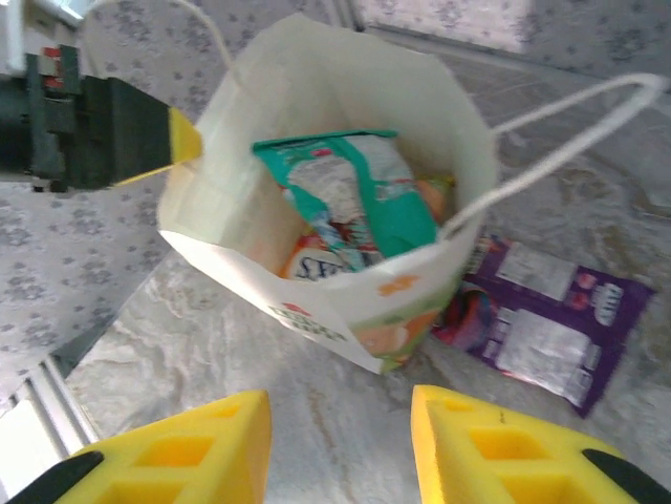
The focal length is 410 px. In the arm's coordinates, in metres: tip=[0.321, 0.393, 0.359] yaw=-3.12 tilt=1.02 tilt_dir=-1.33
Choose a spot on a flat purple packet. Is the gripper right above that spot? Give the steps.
Flat purple packet: at (546, 336)
Spot straight below the gripper: (468, 470)
Offset right in the image ≈ 0.088 m
Offset up in the image ≈ 0.102 m
Image right, in the arm's axes = (cos(yaw), sin(yaw)) = (cos(-3.12), sin(-3.12)) = (-1.000, -0.022)
Image up, in the arm's axes = (-sin(yaw), cos(yaw)) = (0.022, -1.000)
Move = offset right × image right + offset up × image up = 0.088 × (-1.000, -0.022) + 0.102 × (0.022, -1.000) = (-0.086, -0.104) m
New position = tip + move = (0.321, 0.393) + (-0.086, -0.104) = (0.235, 0.289) m
Length of the move = √((-0.086)² + (-0.104)²) = 0.135 m
Lined up (within 0.02 m)? 0.135 ≥ 0.02, so no
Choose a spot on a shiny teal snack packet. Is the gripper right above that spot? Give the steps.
Shiny teal snack packet: at (356, 200)
Spot straight below the gripper: (468, 470)
Offset right in the image ≈ -0.034 m
Offset up in the image ≈ 0.171 m
Image right, in the arm's axes = (cos(yaw), sin(yaw)) = (cos(-3.12), sin(-3.12)) = (-1.000, -0.022)
Image up, in the arm's axes = (-sin(yaw), cos(yaw)) = (0.022, -1.000)
Move = offset right × image right + offset up × image up = -0.034 × (-1.000, -0.022) + 0.171 × (0.022, -1.000) = (0.038, -0.170) m
New position = tip + move = (0.321, 0.393) + (0.038, -0.170) = (0.359, 0.223) m
Length of the move = √(0.038² + (-0.170)²) = 0.174 m
Lined up (within 0.02 m)? 0.174 ≥ 0.02, so no
